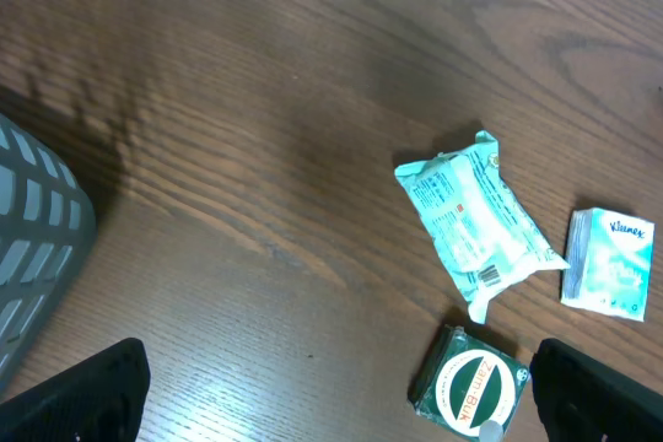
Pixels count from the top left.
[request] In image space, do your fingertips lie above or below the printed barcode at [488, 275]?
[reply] Below
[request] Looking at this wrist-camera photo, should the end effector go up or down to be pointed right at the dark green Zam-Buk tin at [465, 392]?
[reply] Down
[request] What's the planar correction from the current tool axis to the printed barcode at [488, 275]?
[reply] Right: 0.104 metres; down: 0.081 metres
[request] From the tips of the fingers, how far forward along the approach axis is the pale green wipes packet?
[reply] Approx. 0.165 metres
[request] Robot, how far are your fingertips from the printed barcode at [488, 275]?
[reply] Approx. 0.206 metres
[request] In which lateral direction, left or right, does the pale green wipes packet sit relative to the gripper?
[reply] Right
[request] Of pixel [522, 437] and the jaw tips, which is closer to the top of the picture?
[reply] The jaw tips
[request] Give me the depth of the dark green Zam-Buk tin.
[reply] Approx. 0.267 metres
